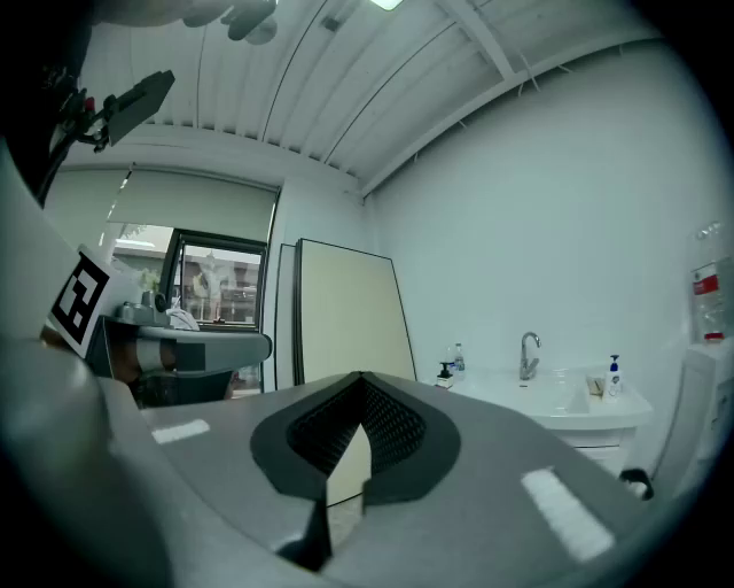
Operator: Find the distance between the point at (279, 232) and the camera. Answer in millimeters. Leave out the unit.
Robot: 1419
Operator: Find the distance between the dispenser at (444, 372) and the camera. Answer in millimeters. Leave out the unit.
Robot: 931
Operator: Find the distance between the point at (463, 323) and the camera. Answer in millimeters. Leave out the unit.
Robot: 1137
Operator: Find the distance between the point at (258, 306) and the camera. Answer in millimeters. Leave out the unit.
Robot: 1584
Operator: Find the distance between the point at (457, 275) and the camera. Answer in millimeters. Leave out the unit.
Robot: 1207
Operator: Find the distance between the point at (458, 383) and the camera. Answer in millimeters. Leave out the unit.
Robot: 1009
